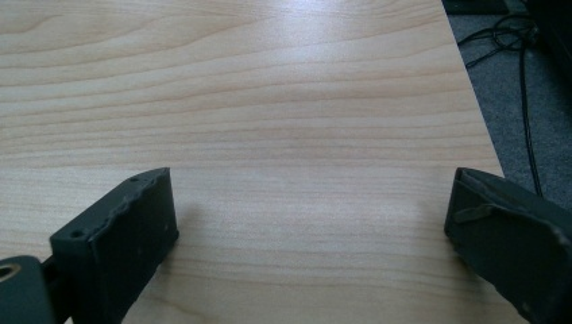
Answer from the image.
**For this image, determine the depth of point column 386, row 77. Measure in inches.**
Estimated at 5.1 inches.

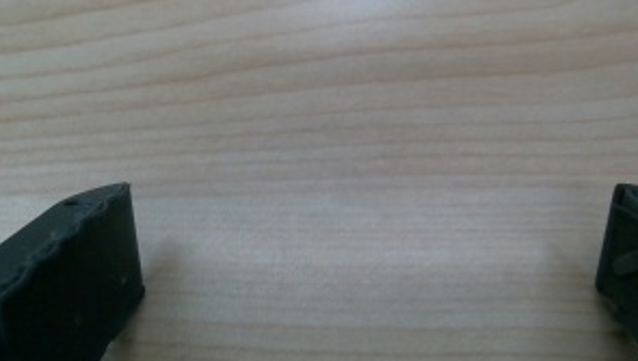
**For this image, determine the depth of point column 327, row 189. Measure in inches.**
Estimated at 4.3 inches.

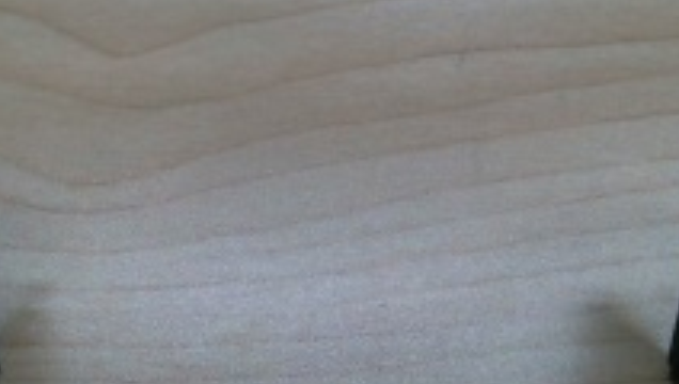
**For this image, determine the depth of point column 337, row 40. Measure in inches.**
Estimated at 4.8 inches.

